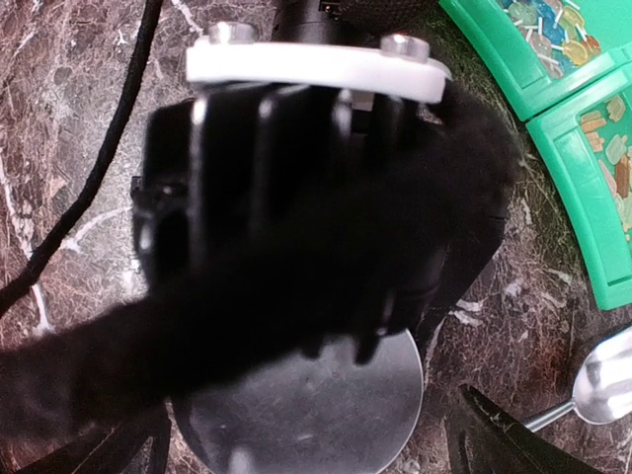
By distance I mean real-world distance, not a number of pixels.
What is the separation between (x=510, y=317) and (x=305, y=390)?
138mm

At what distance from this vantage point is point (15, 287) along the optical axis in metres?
0.162

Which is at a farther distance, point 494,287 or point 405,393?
point 494,287

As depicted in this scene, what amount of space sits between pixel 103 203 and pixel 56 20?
0.181m

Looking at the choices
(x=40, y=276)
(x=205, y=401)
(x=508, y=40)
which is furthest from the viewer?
(x=40, y=276)

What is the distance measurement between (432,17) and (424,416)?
0.253m

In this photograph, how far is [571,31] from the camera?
0.180 metres

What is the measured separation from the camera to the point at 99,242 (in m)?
0.168

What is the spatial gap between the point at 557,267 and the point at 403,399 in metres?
0.151

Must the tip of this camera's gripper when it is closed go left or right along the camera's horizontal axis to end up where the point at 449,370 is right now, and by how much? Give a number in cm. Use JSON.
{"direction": "right", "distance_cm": 7.8}

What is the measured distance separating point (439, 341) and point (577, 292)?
10.8 cm

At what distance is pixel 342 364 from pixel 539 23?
10.80 inches

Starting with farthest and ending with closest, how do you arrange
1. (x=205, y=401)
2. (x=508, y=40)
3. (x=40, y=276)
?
(x=40, y=276) → (x=508, y=40) → (x=205, y=401)

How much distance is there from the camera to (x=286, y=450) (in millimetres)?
95

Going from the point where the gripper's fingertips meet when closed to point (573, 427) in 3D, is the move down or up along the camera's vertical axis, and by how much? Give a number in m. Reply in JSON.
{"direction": "down", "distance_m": 0.083}

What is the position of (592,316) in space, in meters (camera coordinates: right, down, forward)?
(0.195, 0.054, 0.171)

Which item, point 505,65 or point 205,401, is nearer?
point 205,401

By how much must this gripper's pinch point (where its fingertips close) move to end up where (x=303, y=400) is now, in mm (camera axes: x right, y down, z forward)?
(-1, -1, 5)

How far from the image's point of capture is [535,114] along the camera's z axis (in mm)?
146

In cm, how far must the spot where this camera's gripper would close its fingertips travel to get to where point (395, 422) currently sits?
3.0

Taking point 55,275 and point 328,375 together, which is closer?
point 328,375

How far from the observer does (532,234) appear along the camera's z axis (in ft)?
0.574

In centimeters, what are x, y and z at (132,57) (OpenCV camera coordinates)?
(-11.4, -11.8, 18.0)

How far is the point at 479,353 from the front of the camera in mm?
167

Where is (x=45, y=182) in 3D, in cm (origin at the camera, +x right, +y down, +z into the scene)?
(-16.7, -3.5, 17.0)

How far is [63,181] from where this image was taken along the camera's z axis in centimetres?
17.1

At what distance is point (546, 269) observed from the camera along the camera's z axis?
0.568 feet
